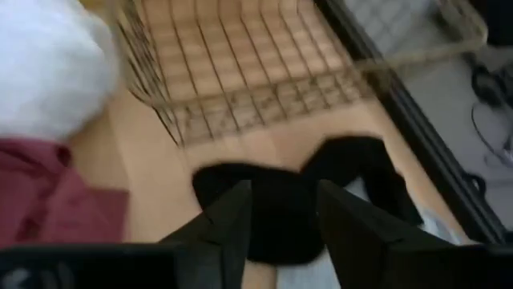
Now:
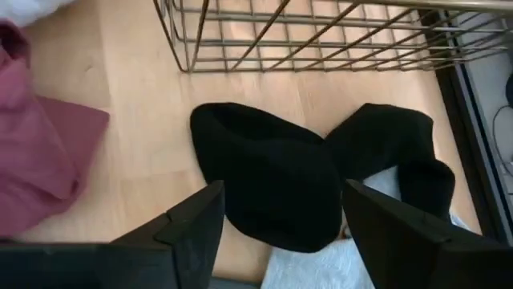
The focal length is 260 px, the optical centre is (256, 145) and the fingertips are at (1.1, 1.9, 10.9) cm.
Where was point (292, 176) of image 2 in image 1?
[279, 206]
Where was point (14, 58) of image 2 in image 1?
[65, 165]
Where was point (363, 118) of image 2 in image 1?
[326, 151]
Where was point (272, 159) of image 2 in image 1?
[260, 196]
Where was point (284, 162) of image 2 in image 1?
[270, 197]
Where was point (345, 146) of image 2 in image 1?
[315, 174]
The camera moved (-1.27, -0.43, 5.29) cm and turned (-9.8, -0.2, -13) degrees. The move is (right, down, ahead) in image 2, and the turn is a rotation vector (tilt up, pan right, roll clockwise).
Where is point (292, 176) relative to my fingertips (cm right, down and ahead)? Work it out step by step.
Match in image 1: (279, 206)
Lens distortion: small, but the point shifts too little to triangulate reliably
Estimated depth ≈ 18.1 cm
Right of the camera = (x - centre x) × depth / focal length = (292 - 256) × 18.1 / 260 = 2.5 cm
Down from the camera = (y - centre y) × depth / focal length = (176 - 145) × 18.1 / 260 = 2.2 cm
From the fingertips = (right, down, depth) - fingertips = (2.5, 2.2, 18.1) - (1.1, 1.9, 10.9) = (1.4, 0.3, 7.2) cm
If I closed now, would that point be between the fingertips? no
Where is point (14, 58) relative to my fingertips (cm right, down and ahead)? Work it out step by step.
Match in image 1: (65, 165)
Lens distortion: small
Without the rotation = (65, 165) rotated by (9.8, 0.2, 13) degrees = (69, 77)
Shift in x = 69 - 14 = 55 px
Pixels from centre = 69 - 256 = -187 px
Depth = (focal length × move right - pixels from centre × move ahead) / shift = (260 × (-1.27) - (-187) × 5.29) / 55 = (-330.2 - (-989.23)) / 55 = 659.03 / 55 = 12.0 cm
Right of the camera ≈ -11.3 cm
Down from the camera ≈ -4.1 cm
From the fingertips = (right, down, depth) - fingertips = (-11.3, -4.1, 12.0) - (1.1, 1.9, 10.9) = (-12.4, -6.0, 1.1) cm
If I closed now, would that point be between the fingertips? no
